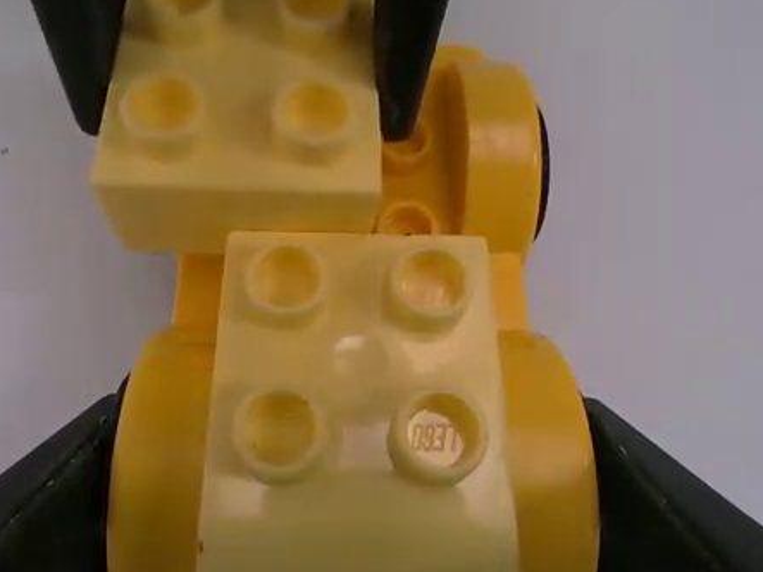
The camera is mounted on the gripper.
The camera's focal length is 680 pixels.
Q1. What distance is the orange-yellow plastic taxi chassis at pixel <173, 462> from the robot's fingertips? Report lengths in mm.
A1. 28 mm

